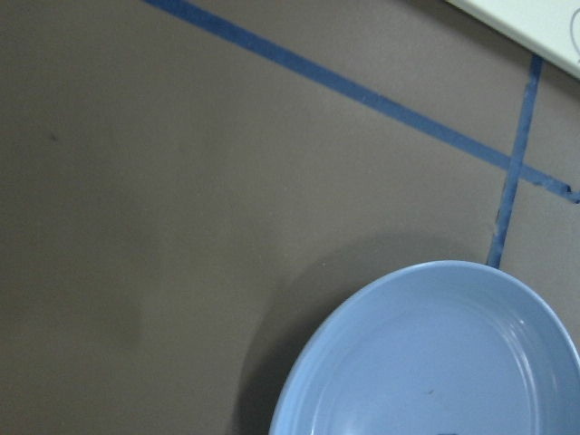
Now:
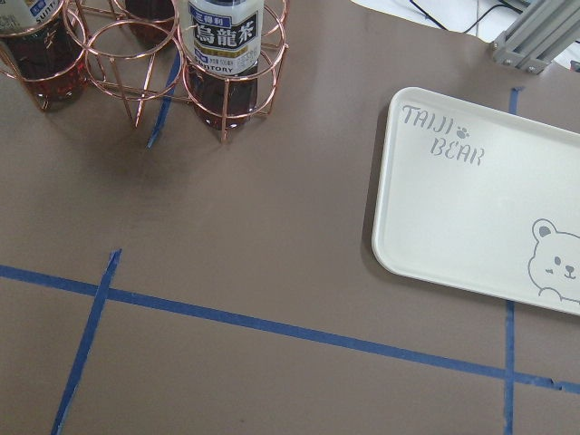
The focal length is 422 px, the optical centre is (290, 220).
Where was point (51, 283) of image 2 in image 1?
out of view
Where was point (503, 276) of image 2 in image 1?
[535, 25]
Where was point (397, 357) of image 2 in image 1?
[354, 99]
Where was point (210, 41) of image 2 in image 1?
out of view
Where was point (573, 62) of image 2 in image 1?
out of view
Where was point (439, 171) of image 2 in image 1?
out of view
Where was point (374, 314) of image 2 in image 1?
[328, 22]
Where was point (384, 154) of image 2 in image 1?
out of view
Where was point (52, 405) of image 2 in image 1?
out of view
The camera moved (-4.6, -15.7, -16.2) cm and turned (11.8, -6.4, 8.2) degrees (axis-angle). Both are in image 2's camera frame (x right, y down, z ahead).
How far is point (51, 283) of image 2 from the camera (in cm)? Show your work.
Match in image 1: out of view, so can't triangulate
Depth: about 37.0 cm
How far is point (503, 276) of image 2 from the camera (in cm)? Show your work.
Match in image 1: (535, 25)
Lens distortion: small
Without the rotation = (535, 25) rotated by (-11.8, 6.4, -8.2) degrees = (554, 78)
Shift in y = 78 - 276 = -198 px
Pixels from centre = 78 - 220 = -142 px
Depth = (focal length * move down - pixels from centre * move ahead) / shift = (422 * (-15.7) - (-142) * (-16.2)) / (-198) = (-6625.4 - 2300.4) / (-198) = -8925.8 / (-198) = 45.1 cm
